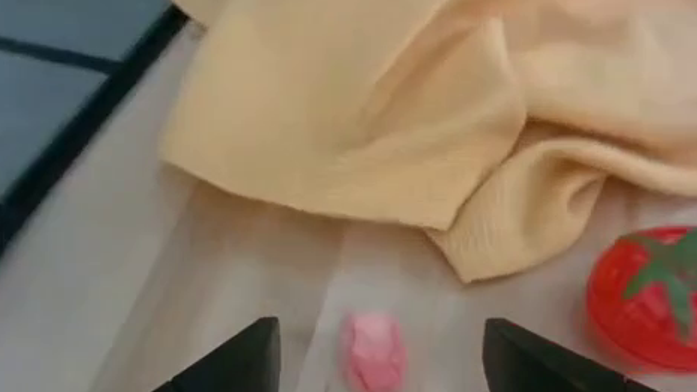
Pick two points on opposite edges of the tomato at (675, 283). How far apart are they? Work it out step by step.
True span ≈ 5.1 cm
Endpoints: (675, 226), (675, 370)
Apparent span = 370 − 226 = 144 px
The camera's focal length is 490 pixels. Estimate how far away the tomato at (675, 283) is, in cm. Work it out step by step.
Depth = focal length × true span ÷ apparent span = 490 × 5.1 ÷ 144 = 17.4 cm
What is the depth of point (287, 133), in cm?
22.1
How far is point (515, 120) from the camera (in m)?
0.220
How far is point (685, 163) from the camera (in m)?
0.233
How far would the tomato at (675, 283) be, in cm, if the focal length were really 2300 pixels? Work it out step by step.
Depth = focal length × true span ÷ apparent span = 2300 × 5.1 ÷ 144 = 81.5 cm
